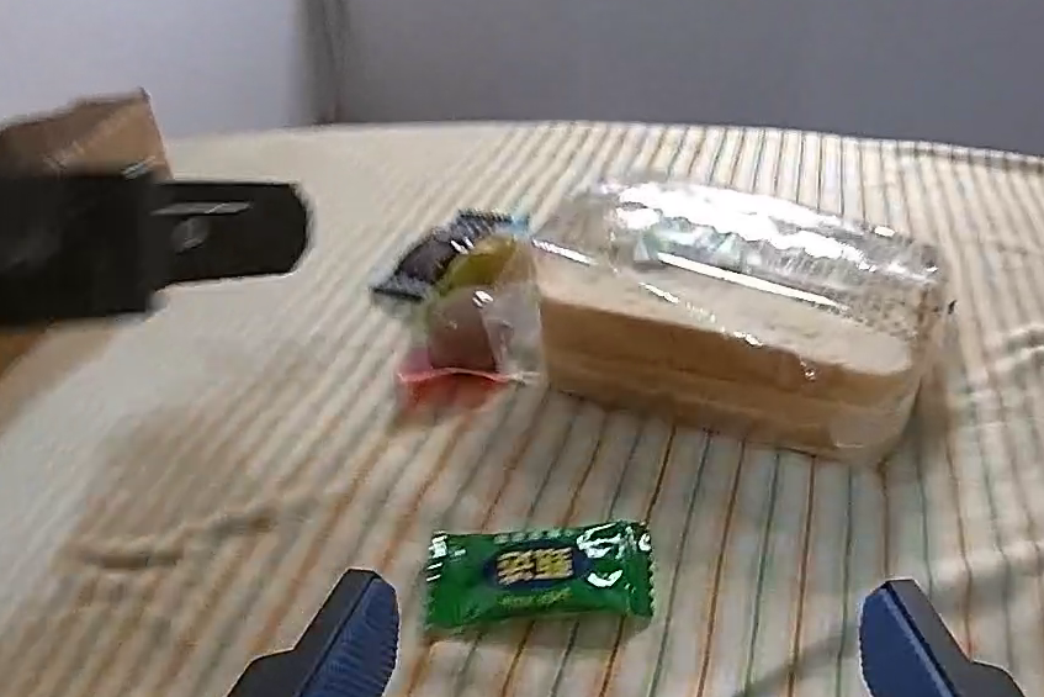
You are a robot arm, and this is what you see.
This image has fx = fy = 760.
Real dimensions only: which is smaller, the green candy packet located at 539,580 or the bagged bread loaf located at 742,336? the green candy packet
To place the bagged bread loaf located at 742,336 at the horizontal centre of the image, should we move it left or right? left
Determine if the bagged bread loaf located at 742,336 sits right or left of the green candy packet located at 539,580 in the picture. right
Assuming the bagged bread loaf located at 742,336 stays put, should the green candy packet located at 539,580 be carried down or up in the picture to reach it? up
